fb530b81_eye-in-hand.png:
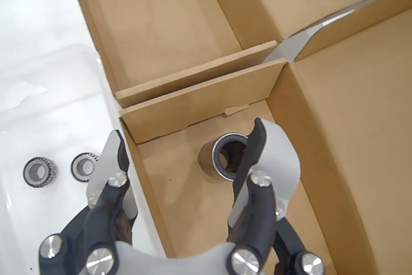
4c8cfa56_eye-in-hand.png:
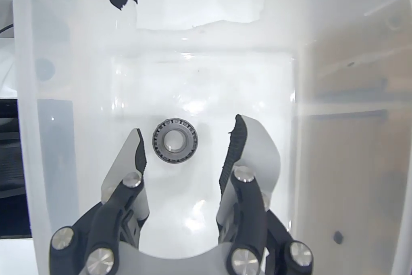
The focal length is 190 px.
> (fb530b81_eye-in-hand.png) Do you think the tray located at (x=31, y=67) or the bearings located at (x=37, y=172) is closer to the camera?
The tray.
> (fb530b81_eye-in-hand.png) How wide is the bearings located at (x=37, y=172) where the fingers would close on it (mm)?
Approximately 39 mm.
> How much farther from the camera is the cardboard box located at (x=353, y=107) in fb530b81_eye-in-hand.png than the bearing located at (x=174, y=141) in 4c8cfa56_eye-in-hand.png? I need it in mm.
27 mm.
